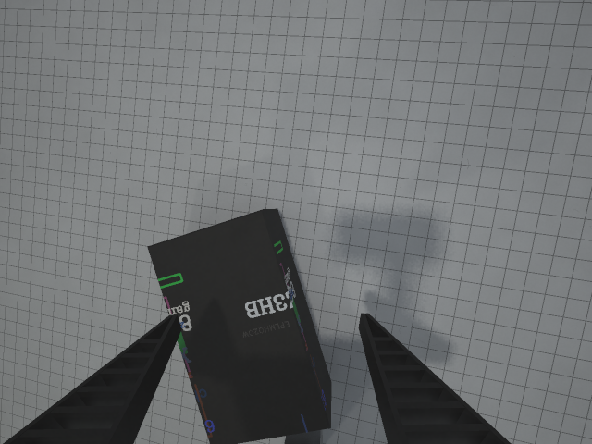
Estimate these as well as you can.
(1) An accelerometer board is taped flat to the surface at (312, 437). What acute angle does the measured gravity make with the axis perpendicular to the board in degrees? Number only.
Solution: 90
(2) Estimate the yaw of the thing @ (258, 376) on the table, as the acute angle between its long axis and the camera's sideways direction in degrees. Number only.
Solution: 73
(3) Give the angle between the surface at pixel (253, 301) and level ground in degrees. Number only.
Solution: 0
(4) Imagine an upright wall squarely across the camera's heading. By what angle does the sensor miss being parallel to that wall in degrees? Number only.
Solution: 81
